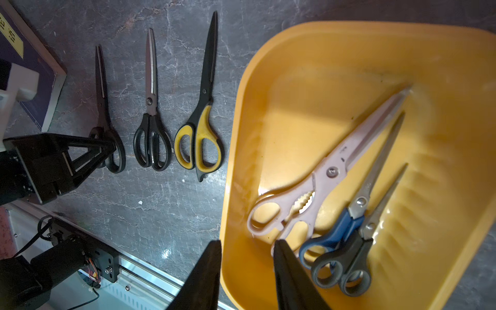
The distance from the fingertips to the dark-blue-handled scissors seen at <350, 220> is 13.9 cm.
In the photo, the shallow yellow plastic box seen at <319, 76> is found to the right of the gripper.
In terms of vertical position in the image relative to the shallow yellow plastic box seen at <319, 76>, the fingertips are further down.
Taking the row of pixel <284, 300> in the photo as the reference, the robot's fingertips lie above it.
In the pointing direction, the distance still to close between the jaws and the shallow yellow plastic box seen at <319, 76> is 11.8 cm.
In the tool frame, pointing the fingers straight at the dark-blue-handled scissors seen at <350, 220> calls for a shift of 10.8 cm right and 5.1 cm down.
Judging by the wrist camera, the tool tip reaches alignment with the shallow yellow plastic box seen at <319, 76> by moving up.
